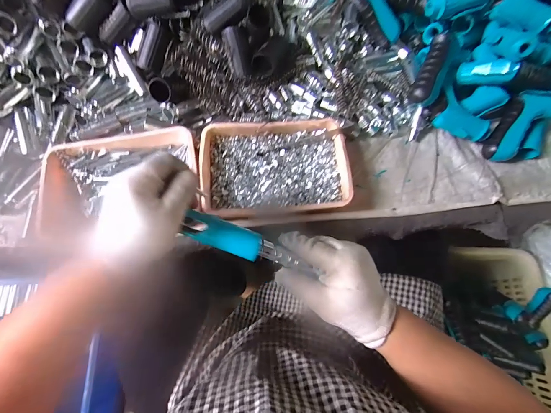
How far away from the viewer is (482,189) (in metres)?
0.418

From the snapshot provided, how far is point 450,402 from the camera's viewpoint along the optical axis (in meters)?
0.271

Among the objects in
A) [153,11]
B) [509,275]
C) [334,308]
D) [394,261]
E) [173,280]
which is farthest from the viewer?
[509,275]

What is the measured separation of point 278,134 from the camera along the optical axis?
0.423 m

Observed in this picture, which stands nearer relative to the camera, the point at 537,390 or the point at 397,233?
the point at 397,233

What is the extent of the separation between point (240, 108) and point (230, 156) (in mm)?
87

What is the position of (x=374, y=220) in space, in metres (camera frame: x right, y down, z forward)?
(0.143, 0.020, 0.406)

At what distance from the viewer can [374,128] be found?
17.56 inches

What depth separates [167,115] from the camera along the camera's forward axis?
41.6cm

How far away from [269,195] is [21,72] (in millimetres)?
380

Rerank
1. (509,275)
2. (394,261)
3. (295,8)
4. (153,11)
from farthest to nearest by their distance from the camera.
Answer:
(509,275) → (394,261) → (295,8) → (153,11)

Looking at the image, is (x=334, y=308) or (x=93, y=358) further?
(x=93, y=358)

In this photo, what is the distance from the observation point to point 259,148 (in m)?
0.419

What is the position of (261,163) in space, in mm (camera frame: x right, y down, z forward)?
(-21, -63, 413)

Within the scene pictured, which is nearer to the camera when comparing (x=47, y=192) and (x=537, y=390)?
(x=47, y=192)

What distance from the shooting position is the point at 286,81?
1.447 ft

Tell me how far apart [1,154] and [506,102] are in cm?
73.7

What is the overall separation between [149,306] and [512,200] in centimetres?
70.5

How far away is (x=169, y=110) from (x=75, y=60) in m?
0.154

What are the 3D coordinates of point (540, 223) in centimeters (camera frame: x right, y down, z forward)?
(67.7, 4.2, 71.9)

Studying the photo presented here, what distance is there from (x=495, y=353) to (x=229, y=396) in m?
0.708

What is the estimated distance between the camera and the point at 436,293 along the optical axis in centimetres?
49.2

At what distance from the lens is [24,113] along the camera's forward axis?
0.402 metres
